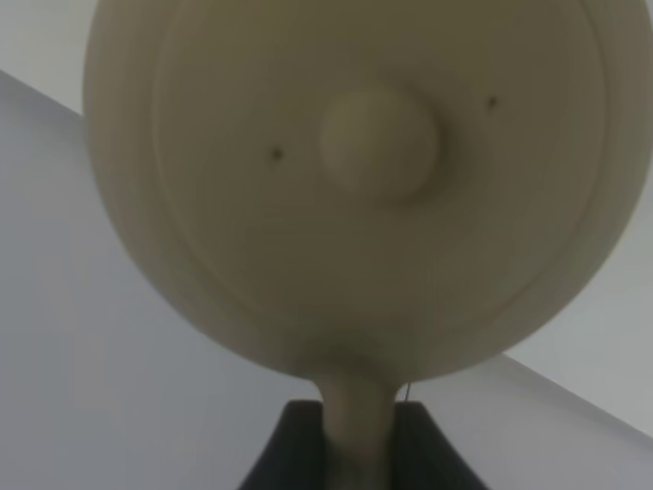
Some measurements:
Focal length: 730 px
Which of these two is further from the camera: the spot at pixel [72, 221], the spot at pixel [38, 483]?
Answer:
The spot at pixel [38, 483].
how far away is the spot at pixel [148, 338] from the camera in this shot
(Unit: mm)
Answer:
390 millimetres.
Which is the more distant of the spot at pixel [43, 270] and the spot at pixel [129, 484]?
Answer:
The spot at pixel [129, 484].
Range to the spot at pixel [182, 375] in mm?
Answer:
402 millimetres.
